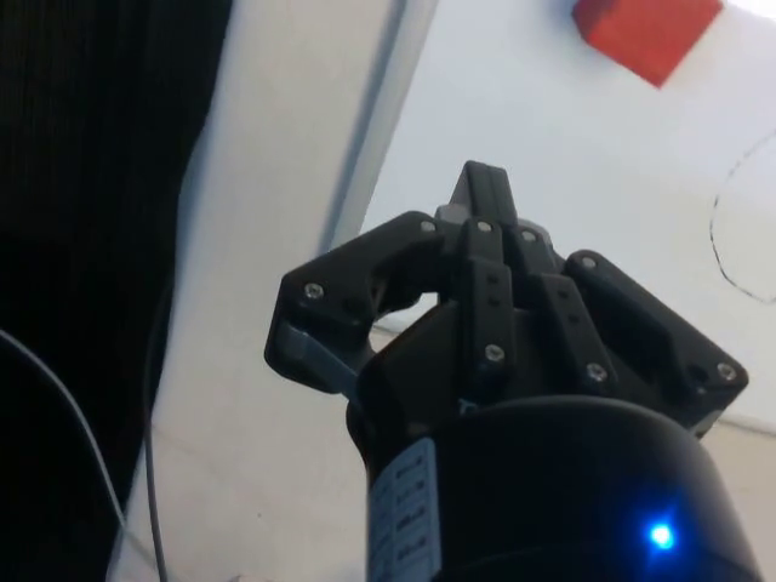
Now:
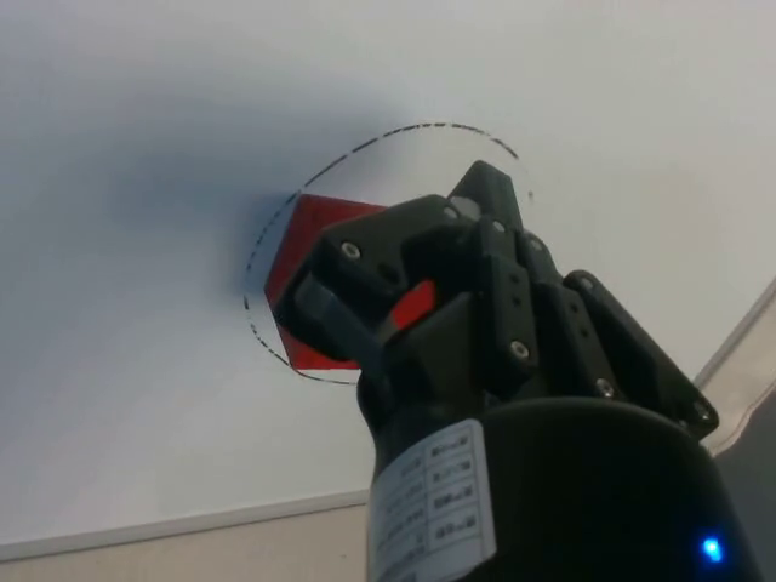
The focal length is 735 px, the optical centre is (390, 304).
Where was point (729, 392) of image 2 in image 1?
out of view
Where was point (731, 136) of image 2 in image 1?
out of view
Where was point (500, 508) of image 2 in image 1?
on the gripper
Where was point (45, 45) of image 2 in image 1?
out of view
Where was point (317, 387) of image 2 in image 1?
[730, 291]
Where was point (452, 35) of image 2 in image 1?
out of view
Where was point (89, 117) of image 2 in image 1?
[696, 47]
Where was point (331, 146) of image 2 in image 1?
out of view
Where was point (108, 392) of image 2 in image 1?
[602, 244]
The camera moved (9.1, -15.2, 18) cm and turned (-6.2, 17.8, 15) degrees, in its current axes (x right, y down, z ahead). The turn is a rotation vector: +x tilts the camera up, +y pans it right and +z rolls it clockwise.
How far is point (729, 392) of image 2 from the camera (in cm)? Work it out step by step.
Same point in image 1: out of view, so can't triangulate
Estimated depth ≈ 56.1 cm
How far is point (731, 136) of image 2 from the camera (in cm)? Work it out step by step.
Same point in image 1: out of view, so can't triangulate
Estimated depth ≈ 36.3 cm
